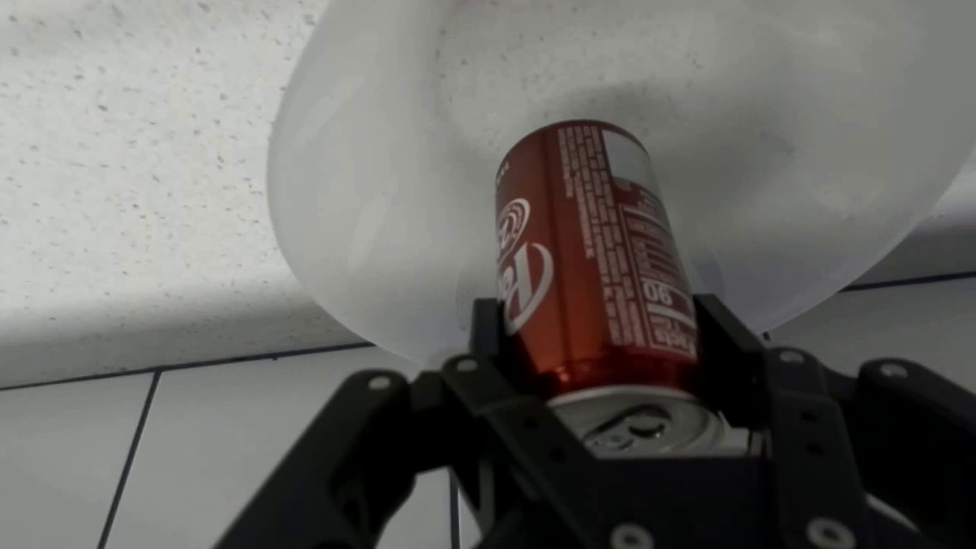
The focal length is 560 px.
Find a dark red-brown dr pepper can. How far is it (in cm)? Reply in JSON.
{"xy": [601, 329], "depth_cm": 13.4}
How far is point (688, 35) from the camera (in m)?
0.216
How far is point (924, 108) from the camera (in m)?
0.175
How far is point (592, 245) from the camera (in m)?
0.149
